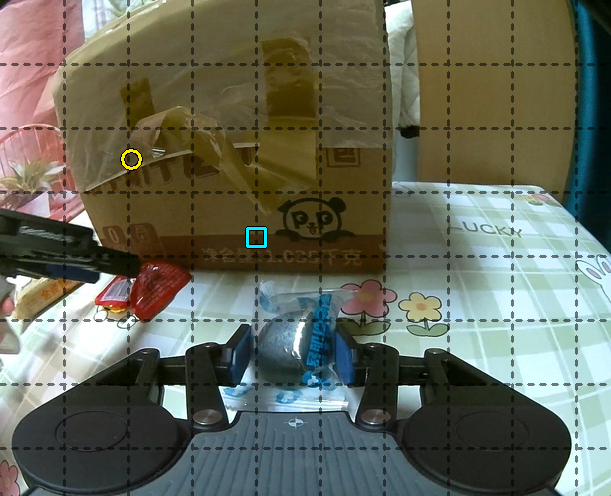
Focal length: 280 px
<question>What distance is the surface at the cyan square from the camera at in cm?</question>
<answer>21.7</answer>
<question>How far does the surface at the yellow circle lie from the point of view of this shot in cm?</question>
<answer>19.1</answer>
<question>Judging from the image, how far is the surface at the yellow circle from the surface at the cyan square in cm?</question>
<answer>12.2</answer>
